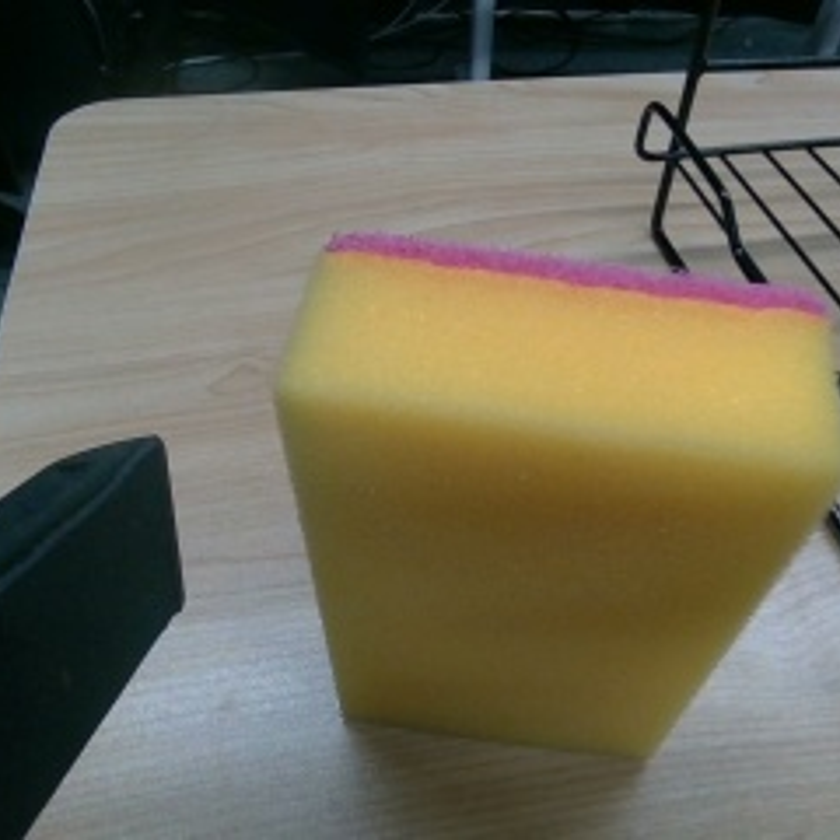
Question: Determine the physical width of the sponge. [centimeters] No need to be exact. Answer in a sentence.
Answer: I'd say 7 centimetres.

Question: What distance is the sponge from the camera at, in centimeters? No need to be exact. Tell me briefly.
Answer: Roughly 9 centimetres from the viewpoint.

